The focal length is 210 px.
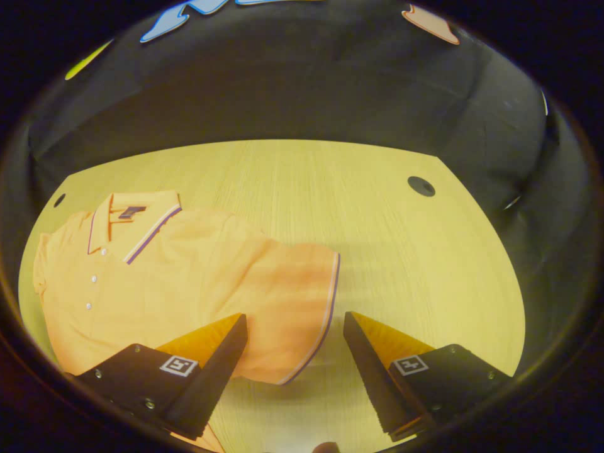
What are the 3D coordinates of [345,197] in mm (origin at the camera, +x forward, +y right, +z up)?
(244, 54, 40)

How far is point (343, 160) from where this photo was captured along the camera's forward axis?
12.25 inches

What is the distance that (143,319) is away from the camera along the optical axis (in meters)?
0.12

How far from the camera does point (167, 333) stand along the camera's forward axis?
0.12m

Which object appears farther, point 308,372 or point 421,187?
point 421,187

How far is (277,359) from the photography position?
4.60 inches

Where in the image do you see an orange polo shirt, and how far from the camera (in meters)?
(175, 284), 0.151 meters

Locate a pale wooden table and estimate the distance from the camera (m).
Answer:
(396,251), 0.189 m

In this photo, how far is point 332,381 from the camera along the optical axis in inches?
4.17

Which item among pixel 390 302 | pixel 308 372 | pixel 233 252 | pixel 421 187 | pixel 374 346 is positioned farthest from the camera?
pixel 421 187

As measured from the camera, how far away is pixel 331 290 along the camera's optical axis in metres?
0.16

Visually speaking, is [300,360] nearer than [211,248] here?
Yes

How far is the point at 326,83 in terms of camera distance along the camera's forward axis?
10.05 inches

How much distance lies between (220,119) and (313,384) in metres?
0.45

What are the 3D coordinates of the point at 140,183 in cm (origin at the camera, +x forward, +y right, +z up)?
(26.2, -28.0, 8.8)

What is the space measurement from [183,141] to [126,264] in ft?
1.07

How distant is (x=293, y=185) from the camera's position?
0.26 metres

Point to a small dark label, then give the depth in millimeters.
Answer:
[132,212], 199 millimeters

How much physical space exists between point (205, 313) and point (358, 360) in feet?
0.40

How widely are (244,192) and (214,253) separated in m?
0.10
